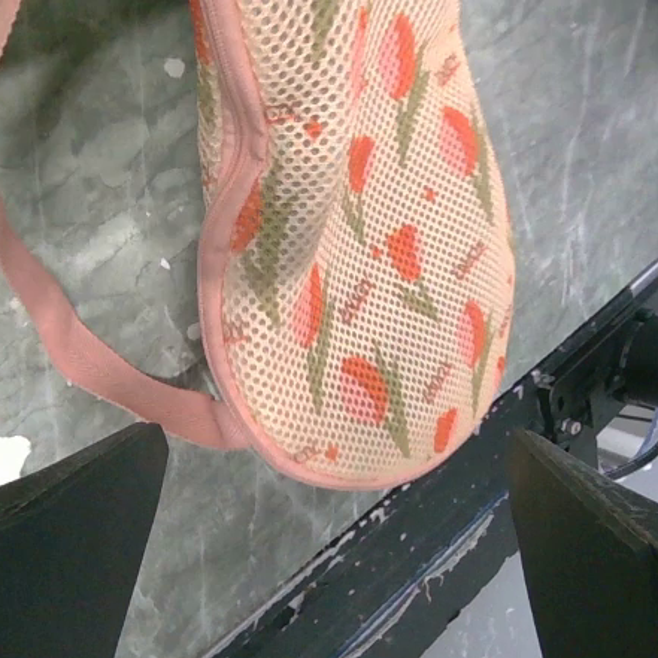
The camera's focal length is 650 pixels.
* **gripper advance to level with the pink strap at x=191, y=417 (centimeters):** 6.2
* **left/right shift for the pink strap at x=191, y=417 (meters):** left by 0.061
